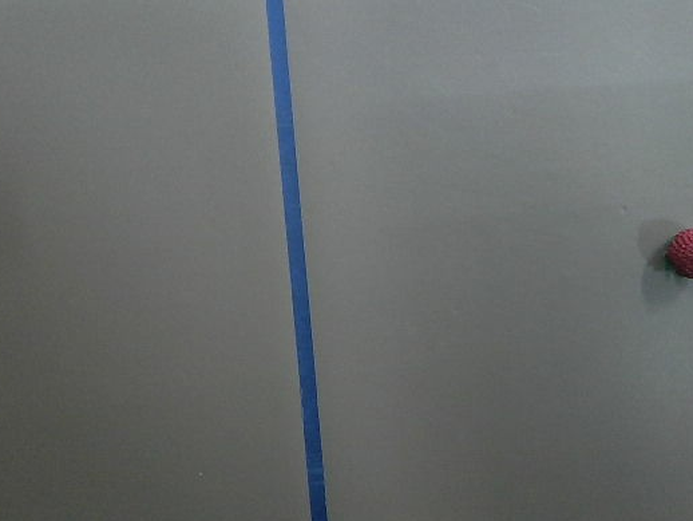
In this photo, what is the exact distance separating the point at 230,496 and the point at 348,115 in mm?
233

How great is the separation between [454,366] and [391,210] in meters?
0.102

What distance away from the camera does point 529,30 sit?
369 millimetres

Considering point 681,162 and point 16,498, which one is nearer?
point 16,498

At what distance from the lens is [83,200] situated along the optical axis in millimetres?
351

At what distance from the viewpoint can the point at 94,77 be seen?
348 millimetres

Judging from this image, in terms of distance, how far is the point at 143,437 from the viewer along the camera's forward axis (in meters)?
0.362

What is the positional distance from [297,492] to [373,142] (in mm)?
211

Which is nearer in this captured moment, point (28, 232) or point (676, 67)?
point (28, 232)

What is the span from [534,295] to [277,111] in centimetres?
18.9

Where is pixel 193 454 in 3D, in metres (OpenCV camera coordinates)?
(-0.088, 0.112, 0.365)

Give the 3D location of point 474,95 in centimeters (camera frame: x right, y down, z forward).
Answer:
(7.6, -9.8, 36.9)

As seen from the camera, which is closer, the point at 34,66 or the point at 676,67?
the point at 34,66

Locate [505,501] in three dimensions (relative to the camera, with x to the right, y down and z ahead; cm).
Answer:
(9.8, 14.9, 38.5)

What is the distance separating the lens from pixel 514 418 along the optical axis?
0.382 metres

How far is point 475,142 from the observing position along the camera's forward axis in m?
0.370

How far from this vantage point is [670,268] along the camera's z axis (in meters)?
0.387

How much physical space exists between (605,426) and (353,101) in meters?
0.254

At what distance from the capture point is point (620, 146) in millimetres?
379

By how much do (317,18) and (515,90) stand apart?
0.410 feet

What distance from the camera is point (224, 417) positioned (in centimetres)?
36.6
